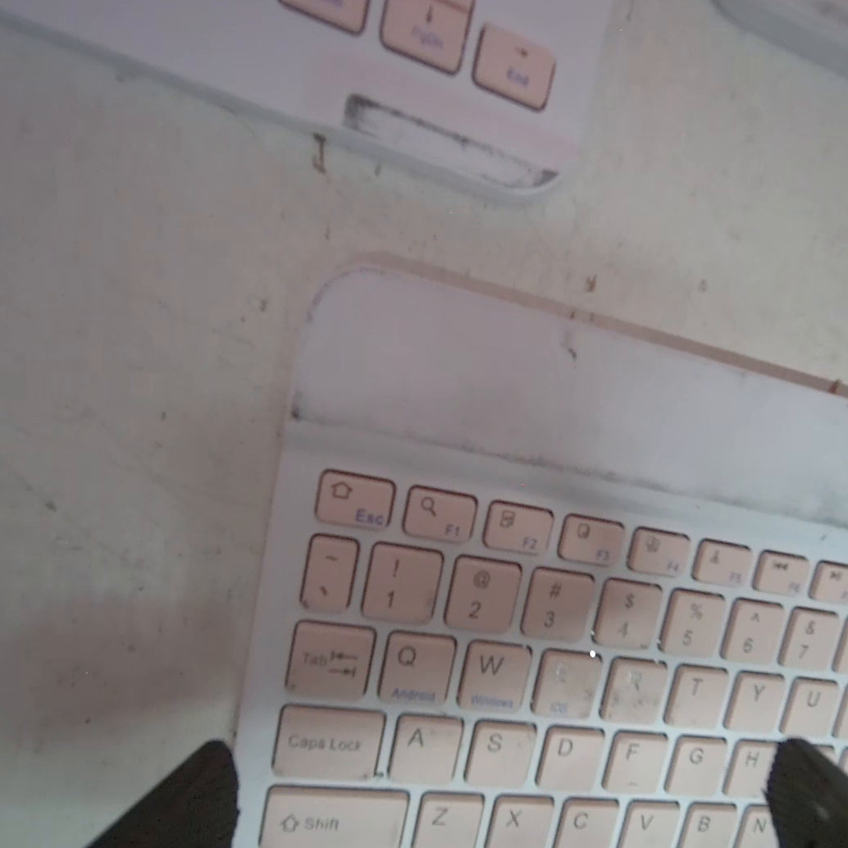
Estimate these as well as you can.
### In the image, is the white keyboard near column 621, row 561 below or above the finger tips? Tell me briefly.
In the image, the white keyboard near column 621, row 561 is above the finger tips.

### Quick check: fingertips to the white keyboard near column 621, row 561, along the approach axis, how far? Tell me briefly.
Roughly 3.9cm.

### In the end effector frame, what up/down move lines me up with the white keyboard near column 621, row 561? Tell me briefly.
You need 1.4cm up.

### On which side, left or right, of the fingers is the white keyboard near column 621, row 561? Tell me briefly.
Right.

